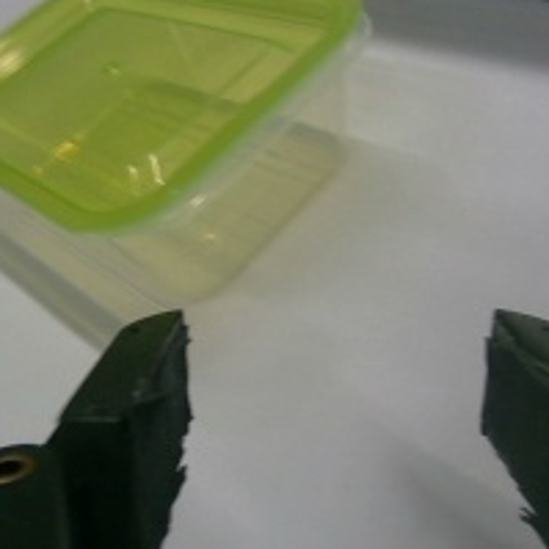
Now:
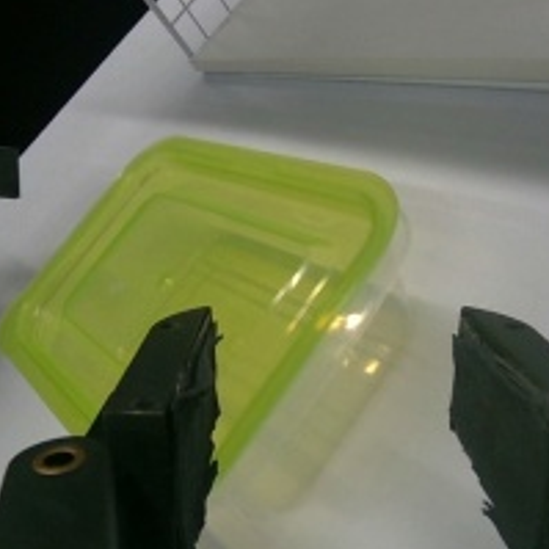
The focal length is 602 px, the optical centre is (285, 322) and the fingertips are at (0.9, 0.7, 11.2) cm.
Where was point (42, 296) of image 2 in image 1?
out of view
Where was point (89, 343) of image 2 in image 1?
[18, 127]
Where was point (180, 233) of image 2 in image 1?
[128, 41]
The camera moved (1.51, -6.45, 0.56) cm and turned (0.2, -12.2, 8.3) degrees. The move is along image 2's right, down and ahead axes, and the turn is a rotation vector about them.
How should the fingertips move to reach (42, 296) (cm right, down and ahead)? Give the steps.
In image 1: out of view, so can't triangulate
Depth by eye ≈ 24.2 cm
Right of the camera = (x − centre x) × depth / focal length = (42 − 285) × 24.2 / 602 = -9.8 cm
Down from the camera = (y − centre y) × depth / focal length = (296 − 322) × 24.2 / 602 = -1.0 cm
From the fingertips = (right, down, depth) − fingertips = (-9.8, -1.0, 24.2) − (0.9, 0.7, 11.2) = (-10.7, -1.7, 13.0) cm
Between the fingers? no
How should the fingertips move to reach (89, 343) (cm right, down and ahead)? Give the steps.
In image 1: (18, 127)
Lens distortion: small
With the camera's turn undone = (18, 127) rotated by (-0.2, 12.2, -8.3) degrees = (137, 172)
Shift in y = 172 − 343 = -171 px
Pixels from centre = 172 − 322 = -150 px
Depth = (focal length × move down − pixels from centre × move ahead) / shift = (602 × (-6.45) − (-150) × 0.56) / (-171) = (-3882.9 − (-84)) / (-171) = -3798.9 / (-171) = 22.2 cm
Right of the camera = (x − centre x) × depth / focal length = (89 − 285) × 22.2 / 602 = -7.2 cm
Down from the camera = (y − centre y) × depth / focal length = (343 − 322) × 22.2 / 602 = 0.8 cm
From the fingertips = (right, down, depth) − fingertips = (-7.2, 0.8, 22.2) − (0.9, 0.7, 11.2) = (-8.1, 0.1, 11.0) cm
Between the fingers? no
